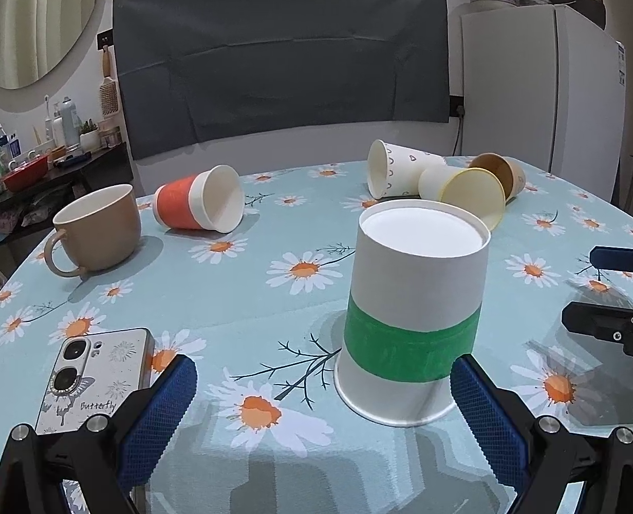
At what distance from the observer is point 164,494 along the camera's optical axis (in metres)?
0.104

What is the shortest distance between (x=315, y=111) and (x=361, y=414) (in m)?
1.004

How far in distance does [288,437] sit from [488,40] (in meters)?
1.266

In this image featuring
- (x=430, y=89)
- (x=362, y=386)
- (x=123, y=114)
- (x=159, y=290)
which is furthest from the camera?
(x=430, y=89)

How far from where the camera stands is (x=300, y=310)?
0.219 m

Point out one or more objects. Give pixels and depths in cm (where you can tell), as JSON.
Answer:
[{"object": "green band", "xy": [410, 354]}, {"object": "orange-banded cup", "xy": [200, 202], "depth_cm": 29.0}, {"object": "phone", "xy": [102, 371], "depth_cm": 15.3}, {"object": "tan mug", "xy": [99, 227], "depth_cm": 25.0}]

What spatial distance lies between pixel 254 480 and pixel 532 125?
1.098 metres

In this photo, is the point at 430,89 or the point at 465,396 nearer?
the point at 465,396

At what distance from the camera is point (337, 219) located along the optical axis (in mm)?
343

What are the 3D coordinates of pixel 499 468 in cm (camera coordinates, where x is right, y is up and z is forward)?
(5.0, -5.7, 6.2)

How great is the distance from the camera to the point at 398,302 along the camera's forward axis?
0.364 ft

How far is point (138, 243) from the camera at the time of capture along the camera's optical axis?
0.330 meters

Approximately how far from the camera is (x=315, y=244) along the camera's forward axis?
0.982 ft

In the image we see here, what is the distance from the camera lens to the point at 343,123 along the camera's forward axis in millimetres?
1019

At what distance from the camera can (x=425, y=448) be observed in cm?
12.3

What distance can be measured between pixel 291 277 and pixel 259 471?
15.9 centimetres

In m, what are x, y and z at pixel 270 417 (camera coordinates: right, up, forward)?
(-0.024, -0.082, 0.145)

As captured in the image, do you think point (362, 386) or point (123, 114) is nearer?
point (362, 386)
